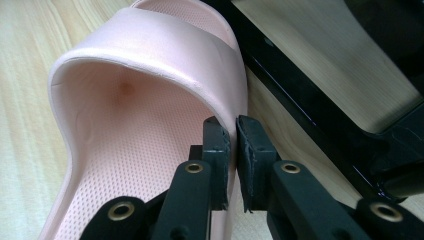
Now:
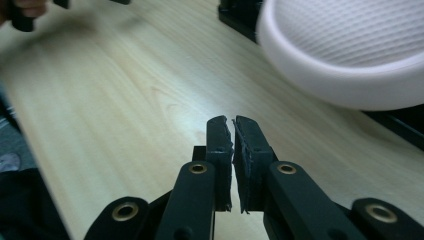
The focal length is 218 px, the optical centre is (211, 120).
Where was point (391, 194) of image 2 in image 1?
hidden
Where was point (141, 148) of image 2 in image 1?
[49, 107]
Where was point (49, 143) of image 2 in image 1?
out of view
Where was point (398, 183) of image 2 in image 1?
hidden
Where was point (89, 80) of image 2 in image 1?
[19, 22]
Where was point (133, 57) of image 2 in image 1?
[79, 11]
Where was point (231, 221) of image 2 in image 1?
hidden
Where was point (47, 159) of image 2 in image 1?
out of view
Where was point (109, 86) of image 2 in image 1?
[40, 34]
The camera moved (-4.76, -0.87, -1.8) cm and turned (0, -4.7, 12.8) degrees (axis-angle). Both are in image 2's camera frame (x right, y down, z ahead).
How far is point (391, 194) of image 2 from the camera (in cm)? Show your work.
Match in image 1: hidden, so can't triangulate
Depth by eye ~ 15.0 cm
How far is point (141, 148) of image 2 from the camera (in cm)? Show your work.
Match in image 1: (49, 107)
Lens distortion: small
Without the rotation = (49, 107) rotated by (0, 4.7, -12.8) degrees = (76, 140)
Shift in x = 76 - 141 = -65 px
Pixels from centre = 76 - 211 = -135 px
Depth = (focal length * move right - pixels from centre * move ahead) / shift = (218 * (-4.76) - (-135) * (-1.8)) / (-65) = (-1037.68 - 243) / (-65) = -1280.68 / (-65) = 19.7 cm
